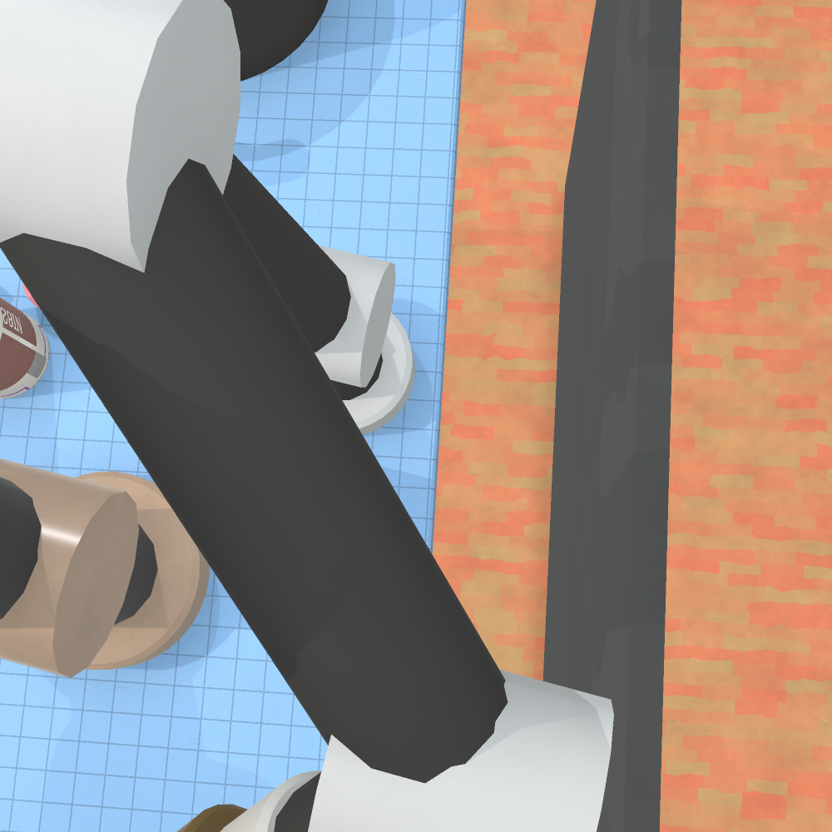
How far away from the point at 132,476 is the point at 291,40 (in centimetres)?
34.4

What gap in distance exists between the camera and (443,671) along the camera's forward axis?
1.056 ft

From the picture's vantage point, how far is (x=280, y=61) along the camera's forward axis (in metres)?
0.858

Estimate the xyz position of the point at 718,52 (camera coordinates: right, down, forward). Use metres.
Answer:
(0.489, -0.587, 1.824)

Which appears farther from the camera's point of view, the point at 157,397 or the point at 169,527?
the point at 169,527

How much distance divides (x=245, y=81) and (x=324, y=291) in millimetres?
384

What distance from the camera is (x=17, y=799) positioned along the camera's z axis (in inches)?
30.58

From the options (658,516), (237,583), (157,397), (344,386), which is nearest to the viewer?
(157,397)

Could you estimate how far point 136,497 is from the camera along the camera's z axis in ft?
2.532

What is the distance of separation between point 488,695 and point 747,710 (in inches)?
56.46

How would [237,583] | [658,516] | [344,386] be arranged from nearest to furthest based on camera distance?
[237,583]
[658,516]
[344,386]

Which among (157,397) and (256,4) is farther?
(256,4)

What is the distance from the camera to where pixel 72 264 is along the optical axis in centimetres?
27.5

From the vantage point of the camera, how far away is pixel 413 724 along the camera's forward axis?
0.319 m

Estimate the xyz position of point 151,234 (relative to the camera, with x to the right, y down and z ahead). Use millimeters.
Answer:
(-64, -44, 275)

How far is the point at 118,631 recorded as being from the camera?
2.483 ft

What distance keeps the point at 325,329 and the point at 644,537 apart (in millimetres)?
229

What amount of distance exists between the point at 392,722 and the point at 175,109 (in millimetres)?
174

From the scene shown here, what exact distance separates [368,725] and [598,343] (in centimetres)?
70.0

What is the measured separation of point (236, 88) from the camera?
0.310 metres

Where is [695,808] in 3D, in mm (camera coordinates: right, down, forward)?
(402, 566, 1628)

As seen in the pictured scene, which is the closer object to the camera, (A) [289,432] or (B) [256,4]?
(A) [289,432]

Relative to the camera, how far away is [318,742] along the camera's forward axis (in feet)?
2.526
